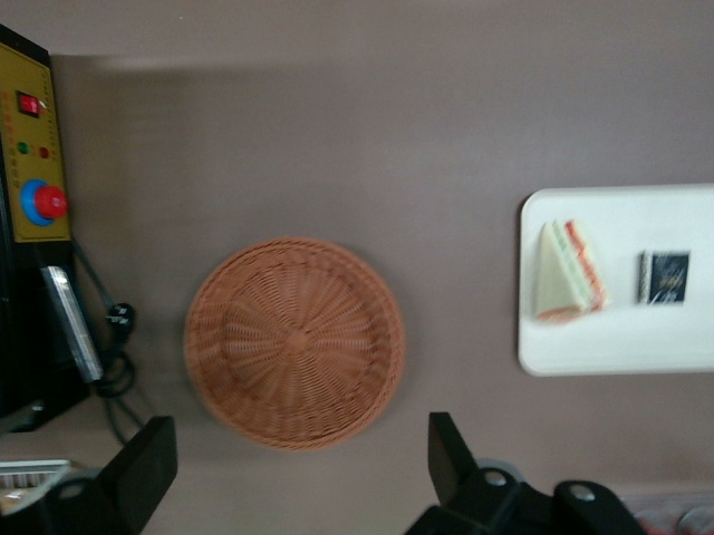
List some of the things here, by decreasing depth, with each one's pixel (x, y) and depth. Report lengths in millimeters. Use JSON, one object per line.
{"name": "white rectangular tray", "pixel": [629, 337], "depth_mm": 633}
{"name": "round wicker basket", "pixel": [293, 343], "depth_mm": 616}
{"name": "sandwich wedge", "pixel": [569, 285], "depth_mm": 607}
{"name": "small black packet", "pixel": [663, 276], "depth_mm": 605}
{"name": "black yellow control box", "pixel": [38, 369], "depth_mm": 526}

